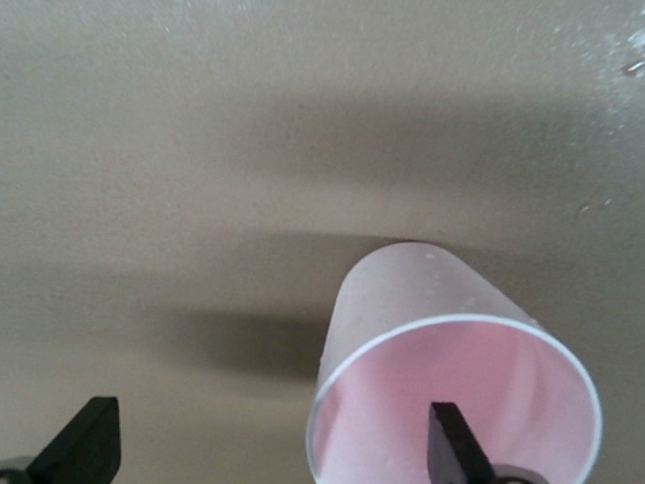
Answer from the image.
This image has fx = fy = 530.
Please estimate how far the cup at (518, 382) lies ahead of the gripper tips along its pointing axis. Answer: 12 millimeters.
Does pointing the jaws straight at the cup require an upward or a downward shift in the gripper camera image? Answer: Up.
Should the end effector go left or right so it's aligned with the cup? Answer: Right.
